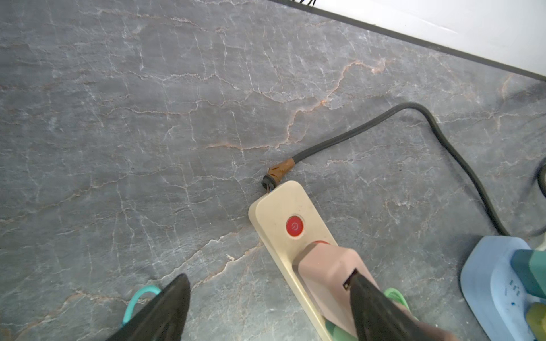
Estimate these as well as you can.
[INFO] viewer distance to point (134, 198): 15 centimeters
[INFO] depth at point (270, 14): 22 centimeters
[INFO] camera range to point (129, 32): 17 centimeters
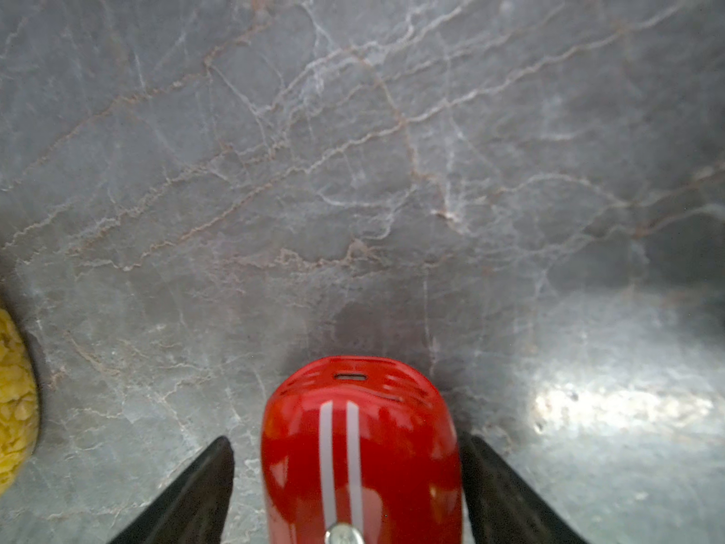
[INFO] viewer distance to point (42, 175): 11 centimeters
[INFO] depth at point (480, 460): 8 centimeters
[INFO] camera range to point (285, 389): 8 centimeters
